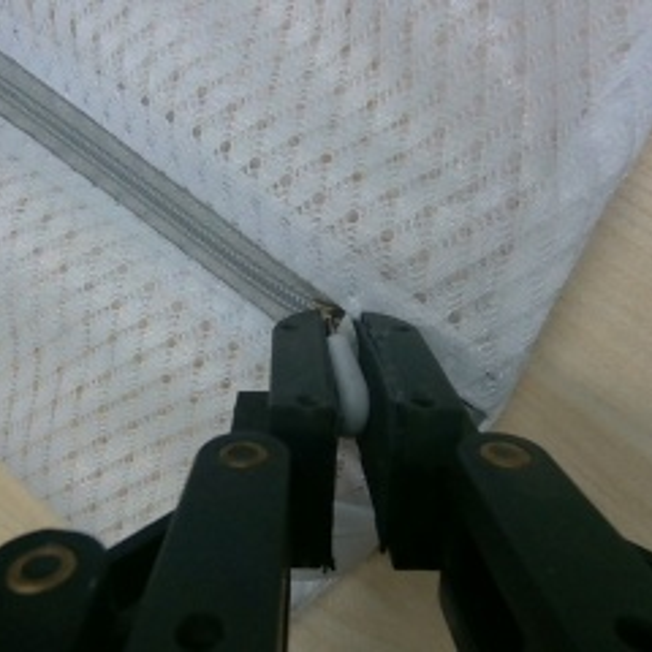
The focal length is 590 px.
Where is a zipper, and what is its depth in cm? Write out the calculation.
Position in the image: (123, 177)
Opposite edges: (83, 175), (112, 135)
Apparent size = sqrt((112 - 83)^2 + (175 - 135)^2) = 49 px
Real size: about 1.1 cm
Distance = focal length * real size / apparent size = 590 * 1.1 / 49 = 13.2 cm
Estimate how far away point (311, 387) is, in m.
0.075
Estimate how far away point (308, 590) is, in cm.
11.6
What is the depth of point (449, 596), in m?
0.070
